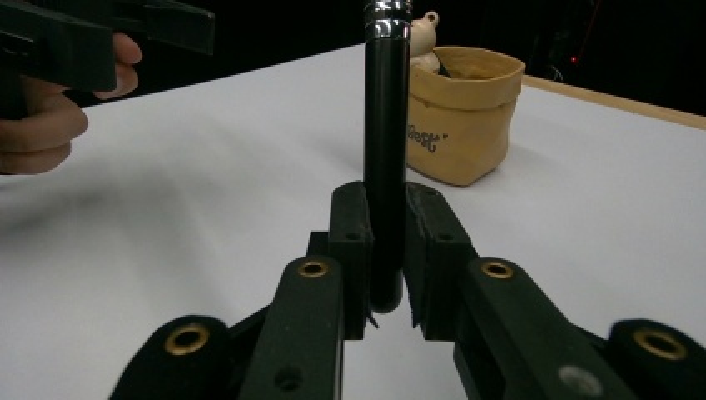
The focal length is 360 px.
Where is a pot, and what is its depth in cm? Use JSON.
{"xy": [457, 112], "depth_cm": 22.6}
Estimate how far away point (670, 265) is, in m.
0.191
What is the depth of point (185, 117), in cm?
37.0
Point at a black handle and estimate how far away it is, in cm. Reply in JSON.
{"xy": [383, 150], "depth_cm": 8.5}
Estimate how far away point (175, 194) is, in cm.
26.1
